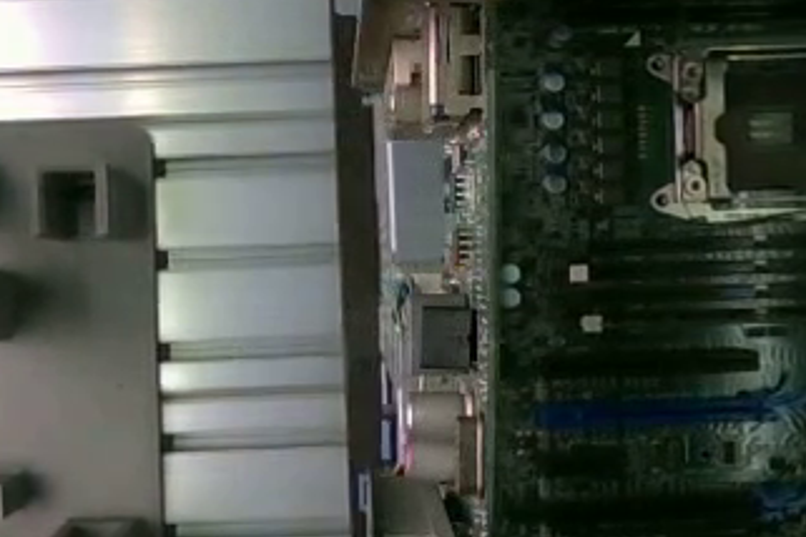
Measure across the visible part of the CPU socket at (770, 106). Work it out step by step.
Real span ≈ 7.3 cm
Opposite edges: (769, 37), (773, 215)
Span in the image = √((773 - 769)² + (215 - 37)²) = 178 px
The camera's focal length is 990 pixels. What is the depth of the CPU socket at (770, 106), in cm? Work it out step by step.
Depth = focal length × real span / span in the image = 990 × 7.3 / 178 = 40.6 cm
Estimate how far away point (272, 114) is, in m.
0.423
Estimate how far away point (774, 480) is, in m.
0.414
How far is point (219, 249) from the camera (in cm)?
42.6
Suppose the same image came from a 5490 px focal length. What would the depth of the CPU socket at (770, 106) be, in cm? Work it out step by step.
Depth = focal length × real span / span in the image = 5490 × 7.3 / 178 = 225.2 cm
